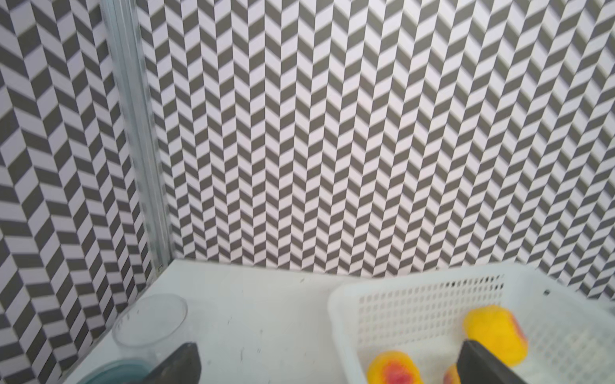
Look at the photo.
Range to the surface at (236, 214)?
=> Roughly 53.1 centimeters.
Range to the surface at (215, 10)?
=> Roughly 39.7 centimeters.
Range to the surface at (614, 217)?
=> Roughly 47.6 centimeters.
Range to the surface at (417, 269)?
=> Roughly 55.0 centimeters.
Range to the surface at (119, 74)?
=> Roughly 41.2 centimeters.
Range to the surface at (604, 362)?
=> Roughly 33.2 centimeters.
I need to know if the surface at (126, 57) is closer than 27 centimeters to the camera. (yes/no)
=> No.
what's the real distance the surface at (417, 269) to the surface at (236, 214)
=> Roughly 38.7 centimeters.
